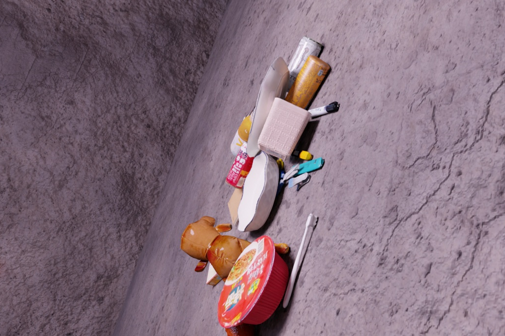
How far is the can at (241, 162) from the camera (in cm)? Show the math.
Edges: (246, 142), (228, 183)
Physical size ~ 13.0 cm
Apparent size = sqrt((246 - 228)**2 + (183 - 142)**2) = 45 px
Focal length ~ 450 px
Depth = focal length * physical size / apparent size = 450 * 13.0 / 45 = 130.0 cm
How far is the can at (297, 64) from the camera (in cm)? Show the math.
Edges: (313, 39), (287, 91)
Physical size ~ 15.0 cm
Apparent size = sqrt((313 - 287)**2 + (91 - 39)**2) = 58 px
Depth = focal length * physical size / apparent size = 450 * 15.0 / 58 = 116.4 cm
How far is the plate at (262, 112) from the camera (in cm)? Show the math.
Edges: (283, 59), (246, 151)
Physical size ~ 24.8 cm
Apparent size = sqrt((283 - 246)**2 + (151 - 59)**2) = 99 px
Depth = focal length * physical size / apparent size = 450 * 24.8 / 99 = 112.7 cm
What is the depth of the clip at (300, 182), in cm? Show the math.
Edges: (289, 188), (308, 173)
Physical size ~ 5.2 cm
Apparent size = sqrt((308 - 289)**2 + (188 - 173)**2) = 24 px
Depth = focal length * physical size / apparent size = 450 * 5.2 / 24 = 97.5 cm
